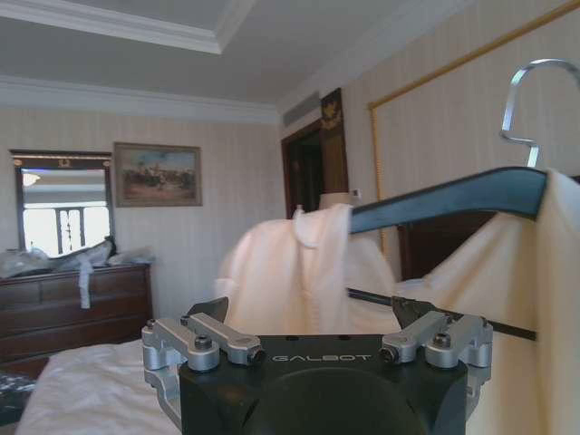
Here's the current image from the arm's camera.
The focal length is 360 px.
The actual distance between the spot at pixel (492,123) and the spot at pixel (65,410) is close to 2.26 m.
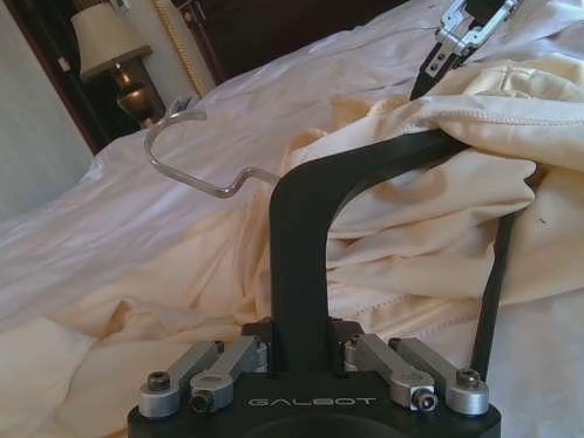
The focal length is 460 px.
The actual distance between the spot at pixel (126,90) and the spot at pixel (565,349) is close to 2.78 m.
